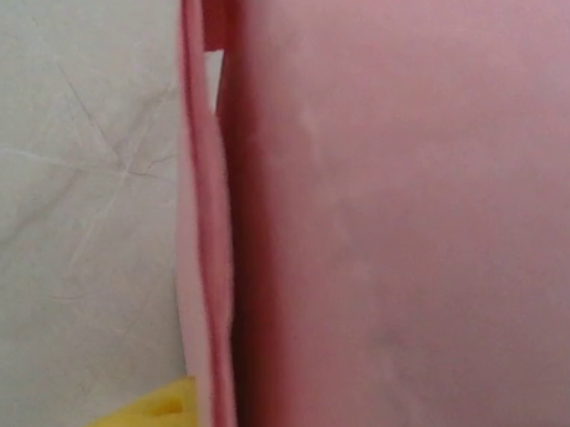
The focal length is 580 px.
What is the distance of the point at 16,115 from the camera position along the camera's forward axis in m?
0.122

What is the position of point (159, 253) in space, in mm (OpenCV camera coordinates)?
(-29, 9, 130)

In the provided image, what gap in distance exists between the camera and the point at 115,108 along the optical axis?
131 mm

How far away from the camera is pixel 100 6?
0.133 metres

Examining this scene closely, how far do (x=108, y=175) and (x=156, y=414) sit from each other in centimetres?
6.6

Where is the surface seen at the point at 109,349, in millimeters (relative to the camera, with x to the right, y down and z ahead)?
(-38, 30, 123)

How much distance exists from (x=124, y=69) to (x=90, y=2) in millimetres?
18

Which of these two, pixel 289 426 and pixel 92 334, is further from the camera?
pixel 92 334

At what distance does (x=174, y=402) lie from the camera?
0.268ft

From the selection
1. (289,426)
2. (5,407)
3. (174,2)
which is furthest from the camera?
(174,2)

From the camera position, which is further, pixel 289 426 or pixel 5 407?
pixel 5 407

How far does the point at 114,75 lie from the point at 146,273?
0.047 m

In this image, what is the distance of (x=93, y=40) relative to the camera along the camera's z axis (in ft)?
0.430

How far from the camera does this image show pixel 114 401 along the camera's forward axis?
0.122 meters

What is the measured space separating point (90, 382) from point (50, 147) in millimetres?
52

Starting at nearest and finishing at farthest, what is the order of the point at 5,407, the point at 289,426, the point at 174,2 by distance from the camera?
1. the point at 289,426
2. the point at 5,407
3. the point at 174,2

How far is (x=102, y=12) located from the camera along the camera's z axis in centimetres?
13.3

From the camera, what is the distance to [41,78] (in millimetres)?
126

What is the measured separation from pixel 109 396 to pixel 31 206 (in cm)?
4.4

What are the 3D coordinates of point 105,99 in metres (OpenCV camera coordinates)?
(-0.042, -0.027, 0.130)

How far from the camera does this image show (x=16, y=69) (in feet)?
0.406

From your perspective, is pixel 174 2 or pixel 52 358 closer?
pixel 52 358
